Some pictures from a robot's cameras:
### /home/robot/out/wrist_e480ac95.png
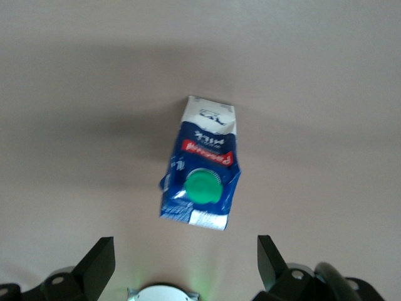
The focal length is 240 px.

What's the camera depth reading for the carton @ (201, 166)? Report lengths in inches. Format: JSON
{"answer_in": 9.4}
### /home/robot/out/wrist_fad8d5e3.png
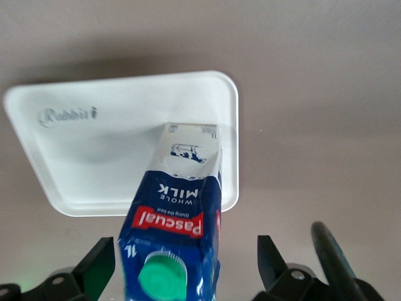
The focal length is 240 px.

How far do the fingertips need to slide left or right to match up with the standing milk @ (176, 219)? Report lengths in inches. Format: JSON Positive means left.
{"left_in": 0.3}
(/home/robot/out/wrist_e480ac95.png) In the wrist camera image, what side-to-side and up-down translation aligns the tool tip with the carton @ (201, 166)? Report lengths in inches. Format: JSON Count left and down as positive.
{"left_in": -0.4, "down_in": -1.4}
